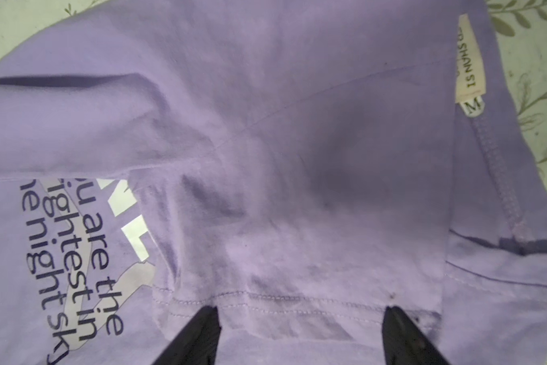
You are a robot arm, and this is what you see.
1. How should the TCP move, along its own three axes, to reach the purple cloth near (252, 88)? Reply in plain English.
I can touch the purple cloth near (252, 88) with my fingertips by moving 0.026 meters to the left, 0.056 meters up and 0.093 meters forward.
